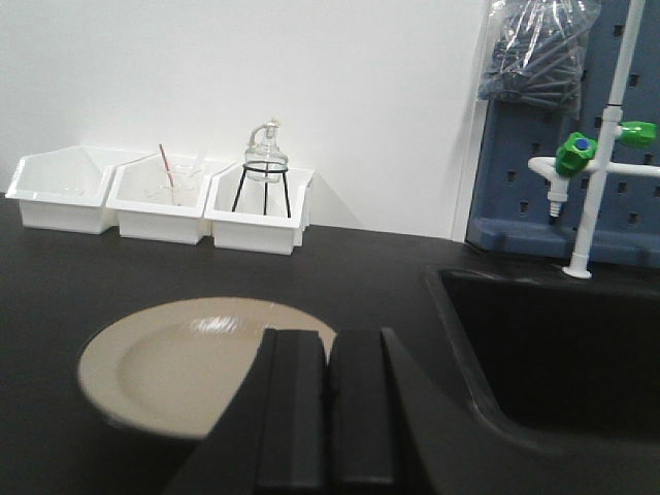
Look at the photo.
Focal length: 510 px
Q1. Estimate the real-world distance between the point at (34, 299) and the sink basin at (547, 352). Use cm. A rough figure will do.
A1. The vector from the point at (34, 299) to the sink basin at (547, 352) has a length of 74 centimeters.

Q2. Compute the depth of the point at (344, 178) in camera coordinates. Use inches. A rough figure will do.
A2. The camera sees the point at (344, 178) at a depth of 40 inches.

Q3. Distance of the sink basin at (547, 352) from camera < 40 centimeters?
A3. no

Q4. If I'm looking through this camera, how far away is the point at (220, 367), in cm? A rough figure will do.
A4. The camera sees the point at (220, 367) at a depth of 44 centimeters.

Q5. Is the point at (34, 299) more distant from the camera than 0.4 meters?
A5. yes

